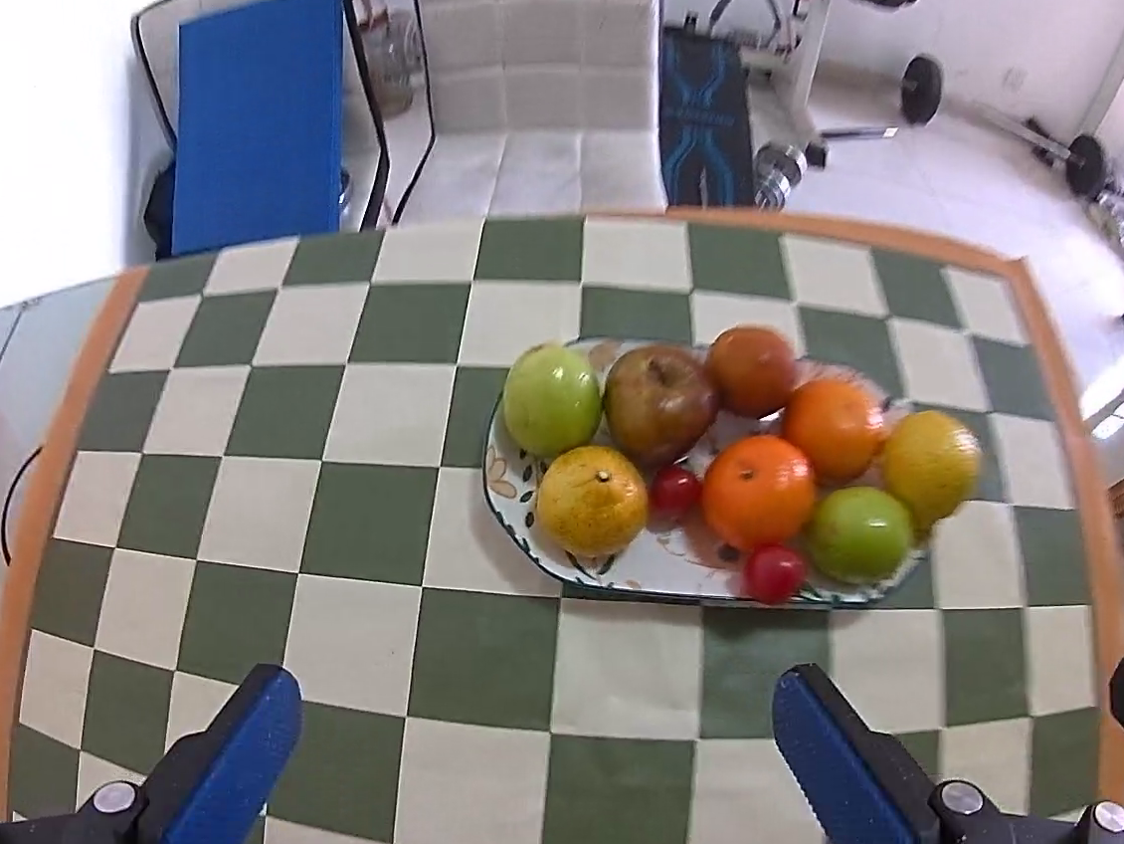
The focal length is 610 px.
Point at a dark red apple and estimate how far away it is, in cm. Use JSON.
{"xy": [661, 403], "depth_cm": 30.9}
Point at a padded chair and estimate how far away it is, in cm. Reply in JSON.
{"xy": [535, 58], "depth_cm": 82.5}
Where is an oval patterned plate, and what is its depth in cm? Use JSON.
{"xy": [630, 580], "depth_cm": 31.6}
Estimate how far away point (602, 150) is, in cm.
91.5
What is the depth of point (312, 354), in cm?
41.3
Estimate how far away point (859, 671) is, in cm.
30.8
